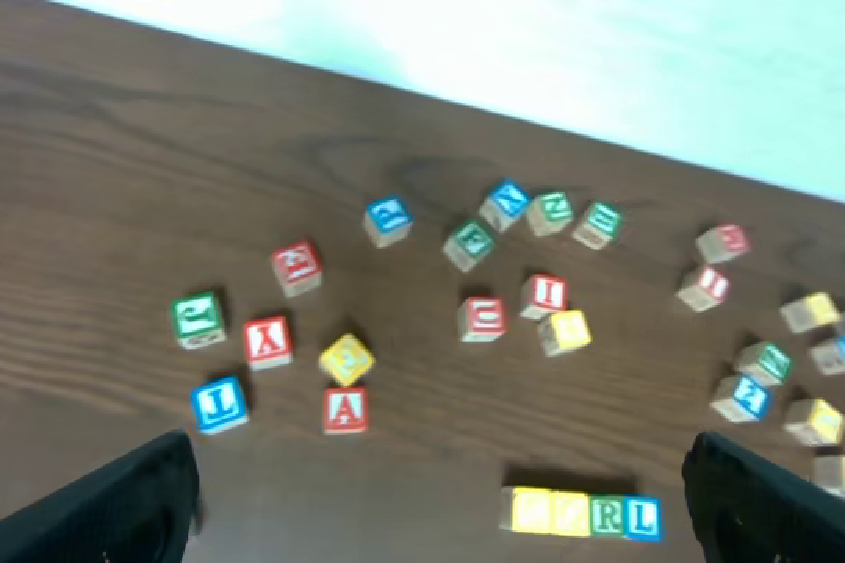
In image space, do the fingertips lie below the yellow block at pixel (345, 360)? yes
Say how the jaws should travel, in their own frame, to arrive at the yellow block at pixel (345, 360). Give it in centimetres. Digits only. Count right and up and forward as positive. -6.9, -14.9, 24.6
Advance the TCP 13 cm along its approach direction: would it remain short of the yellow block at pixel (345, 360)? yes
